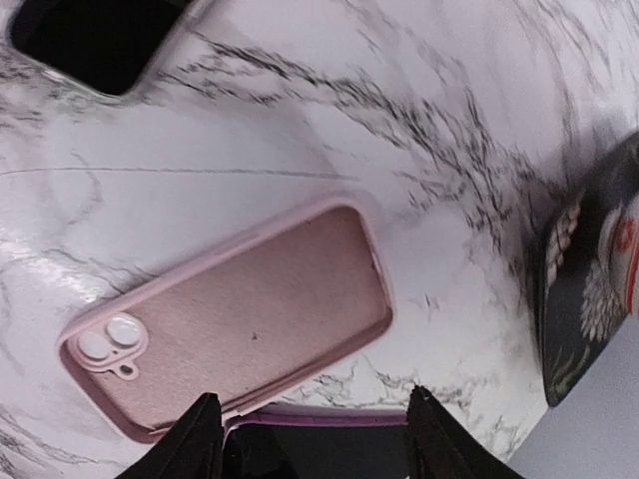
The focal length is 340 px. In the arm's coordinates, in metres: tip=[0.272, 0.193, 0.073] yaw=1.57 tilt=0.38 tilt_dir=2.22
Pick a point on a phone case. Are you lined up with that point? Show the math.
Phone case: pixel (245, 321)
Where the gripper would land: (271, 321)
Gap right in the image: about -0.012 m
Gap up in the image: about 0.002 m
Image right, in the arm's axes = (cos(yaw), sin(yaw)) = (cos(1.57), sin(1.57)) = (0.001, 1.000)
Image up, in the arm's axes = (-sin(yaw), cos(yaw)) = (-1.000, 0.001)
Move = gap right * image right + gap up * image up = -0.012 * (0.001, 1.000) + 0.002 * (-1.000, 0.001) = (-0.002, -0.012) m
Goal = tip + move = (0.272, 0.193) + (-0.002, -0.012) = (0.270, 0.181) m
Length of the move = sqrt((-0.002)^2 + (-0.012)^2) = 0.012 m
Lined up (within 0.02 m)? 0.012 < 0.02, so yes
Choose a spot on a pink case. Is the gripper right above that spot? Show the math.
Pink case: pixel (245, 241)
Where the gripper would land: (271, 321)
Gap right in the image: about -0.009 m
Gap up in the image: about 0.039 m
Image right, in the arm's axes = (cos(yaw), sin(yaw)) = (cos(1.57), sin(1.57)) = (0.001, 1.000)
Image up, in the arm's axes = (-sin(yaw), cos(yaw)) = (-1.000, 0.001)
Move = gap right * image right + gap up * image up = -0.009 * (0.001, 1.000) + 0.039 * (-1.000, 0.001) = (-0.039, -0.009) m
Goal = tip + move = (0.272, 0.193) + (-0.039, -0.009) = (0.233, 0.184) m
Length of the move = sqrt((-0.039)^2 + (-0.009)^2) = 0.040 m
Lined up (within 0.02 m)? 0.040 >= 0.02, so no
